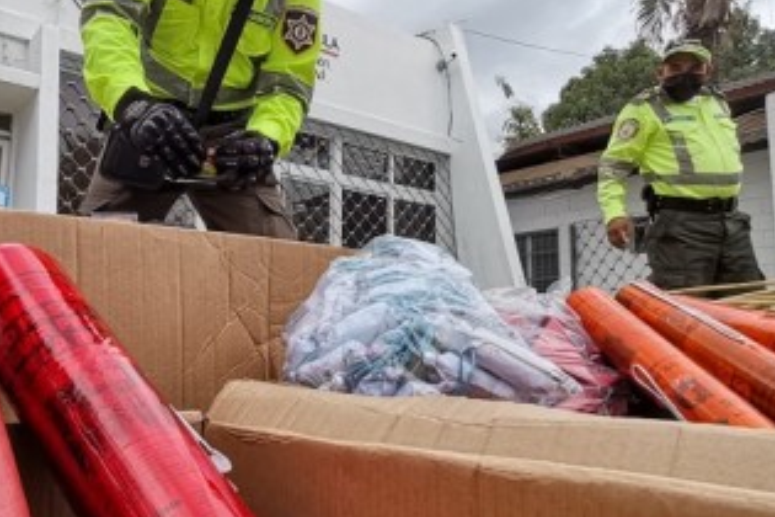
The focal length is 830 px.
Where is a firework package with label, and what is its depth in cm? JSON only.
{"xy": [136, 476], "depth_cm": 70.3}
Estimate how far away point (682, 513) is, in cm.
60.5
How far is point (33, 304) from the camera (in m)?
0.815
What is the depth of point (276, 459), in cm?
89.1
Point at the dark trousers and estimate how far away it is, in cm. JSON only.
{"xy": [205, 200], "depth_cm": 166.8}
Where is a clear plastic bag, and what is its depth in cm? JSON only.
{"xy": [412, 333], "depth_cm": 100.1}
